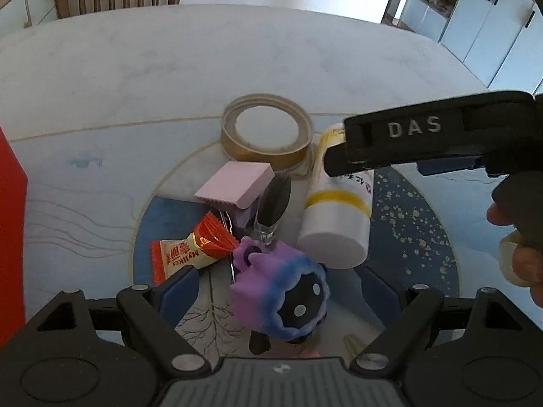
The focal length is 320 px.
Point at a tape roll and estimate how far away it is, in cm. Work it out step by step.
Position in the image: (294, 148)
Edges: (222, 118), (311, 142)
Size in the image = sqrt((311 - 222)^2 + (142 - 118)^2) = 92 px
Physical size ≈ 7.5 cm
Depth = focal length * physical size / size in the image = 320 * 7.5 / 92 = 26.1 cm
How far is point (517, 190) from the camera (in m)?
0.114
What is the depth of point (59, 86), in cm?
27.6
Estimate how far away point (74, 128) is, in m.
0.243
